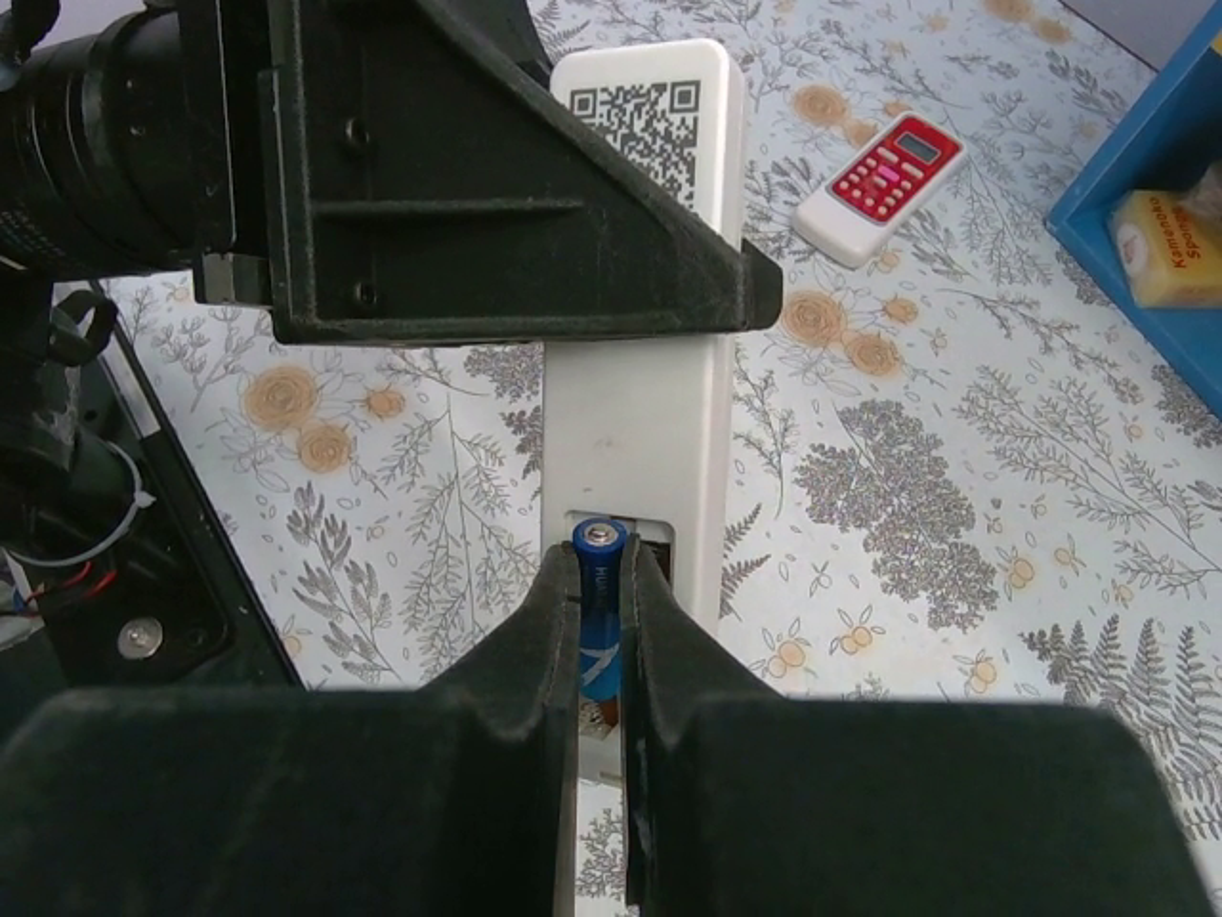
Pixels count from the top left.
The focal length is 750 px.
Can I get the width of the red-and-white remote at (850, 218)? In centimetres, please.
Answer:
Approx. 5.0 cm
Distance from camera: which is greater, the blue battery at (600, 539) or the red-and-white remote at (850, 218)?
Answer:
The red-and-white remote
